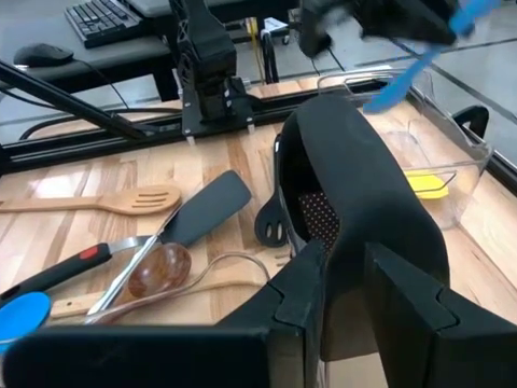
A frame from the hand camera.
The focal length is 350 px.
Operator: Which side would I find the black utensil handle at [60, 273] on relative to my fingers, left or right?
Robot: left
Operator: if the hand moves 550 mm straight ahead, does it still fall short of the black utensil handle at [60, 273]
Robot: no
